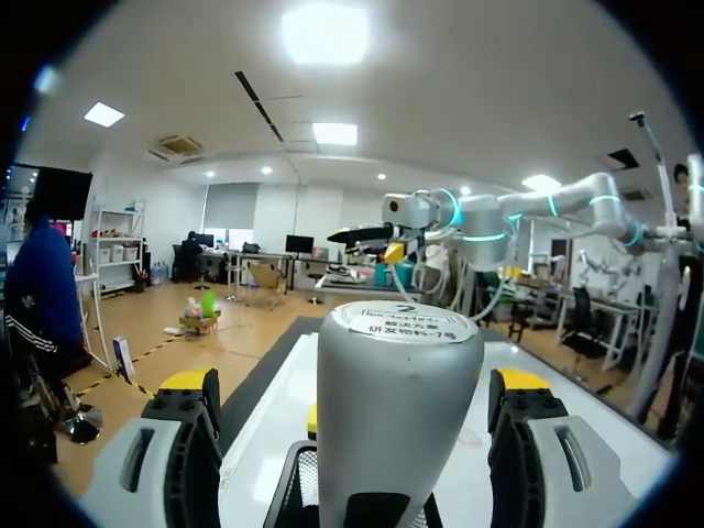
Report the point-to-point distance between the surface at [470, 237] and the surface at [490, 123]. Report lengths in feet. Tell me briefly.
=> Approximately 8.6 ft.
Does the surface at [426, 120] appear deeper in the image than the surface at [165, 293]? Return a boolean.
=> false
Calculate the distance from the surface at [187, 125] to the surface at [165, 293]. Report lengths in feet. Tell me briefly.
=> approx 9.2 ft
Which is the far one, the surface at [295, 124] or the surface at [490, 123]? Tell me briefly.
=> The surface at [295, 124], by depth.
